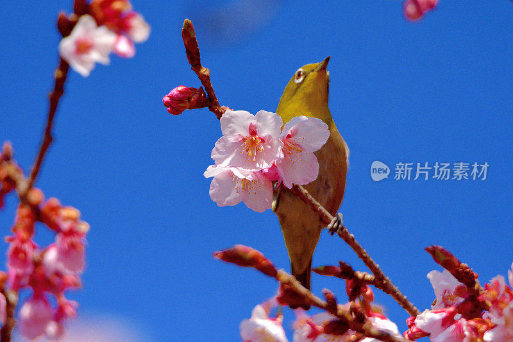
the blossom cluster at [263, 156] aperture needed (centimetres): 5.7
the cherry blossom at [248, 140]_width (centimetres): 3.2
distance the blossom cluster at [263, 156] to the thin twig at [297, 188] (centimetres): 2.4
